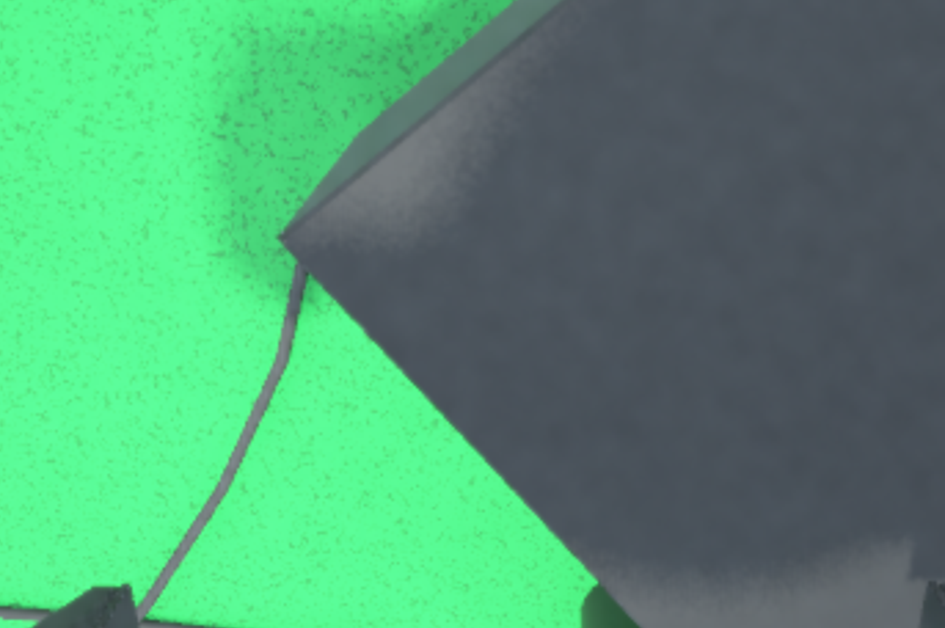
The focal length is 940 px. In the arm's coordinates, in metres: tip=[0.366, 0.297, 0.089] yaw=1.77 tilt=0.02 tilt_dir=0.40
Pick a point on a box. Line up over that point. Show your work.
Box: at (833, 249)
Where the gripper would land: (523, 366)
Error right in the picture ≈ 0.041 m
Error up in the picture ≈ 0.050 m
Picture right, in the arm's axes = (cos(yaw), sin(yaw)) = (cos(1.77), sin(1.77)) = (-0.198, 0.980)
Picture up, in the arm's axes = (-sin(yaw), cos(yaw)) = (-0.980, -0.198)
Move = error right × picture right + error up × picture up = 0.041 × (-0.198, 0.980) + 0.050 × (-0.980, -0.198) = (-0.057, 0.030) m
Goal = tip + move = (0.366, 0.297) + (-0.057, 0.030) = (0.309, 0.327) m
Distance to move = √((-0.057)² + 0.030²) = 0.064 m
Lined up before moving (within 0.02 m)? 0.064 ≥ 0.02, so no
